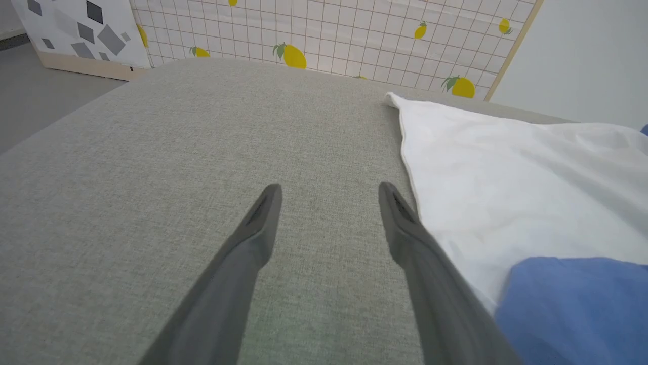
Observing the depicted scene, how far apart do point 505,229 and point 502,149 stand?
0.365ft

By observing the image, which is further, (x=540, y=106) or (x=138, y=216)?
(x=540, y=106)

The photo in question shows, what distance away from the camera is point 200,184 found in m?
0.194

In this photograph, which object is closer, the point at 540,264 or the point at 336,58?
the point at 540,264

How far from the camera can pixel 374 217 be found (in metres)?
0.181

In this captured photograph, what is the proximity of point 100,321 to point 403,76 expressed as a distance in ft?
2.986

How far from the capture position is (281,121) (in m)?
0.259

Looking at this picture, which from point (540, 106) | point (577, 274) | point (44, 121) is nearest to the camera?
point (577, 274)

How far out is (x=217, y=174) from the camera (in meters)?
0.203

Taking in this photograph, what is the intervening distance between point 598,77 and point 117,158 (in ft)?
4.672

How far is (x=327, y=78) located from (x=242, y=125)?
0.562ft

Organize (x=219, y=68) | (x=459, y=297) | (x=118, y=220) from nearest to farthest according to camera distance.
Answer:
(x=459, y=297), (x=118, y=220), (x=219, y=68)

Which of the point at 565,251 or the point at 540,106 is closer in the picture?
the point at 565,251

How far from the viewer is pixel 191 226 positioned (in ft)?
0.548

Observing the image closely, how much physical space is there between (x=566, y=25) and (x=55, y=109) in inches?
70.74

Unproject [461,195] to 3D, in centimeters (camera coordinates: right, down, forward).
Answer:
(10.9, 1.8, 19.5)

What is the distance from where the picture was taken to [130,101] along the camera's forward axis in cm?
28.5

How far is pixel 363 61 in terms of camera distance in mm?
827

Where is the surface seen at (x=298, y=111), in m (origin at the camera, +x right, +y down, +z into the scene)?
(-0.028, -0.069, 0.278)

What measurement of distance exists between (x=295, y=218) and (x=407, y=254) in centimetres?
10.7

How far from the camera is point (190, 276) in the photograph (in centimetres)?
14.3

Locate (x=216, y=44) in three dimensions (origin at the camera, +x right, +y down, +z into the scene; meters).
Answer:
(-0.372, -0.452, 0.863)

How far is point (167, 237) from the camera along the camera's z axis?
160mm
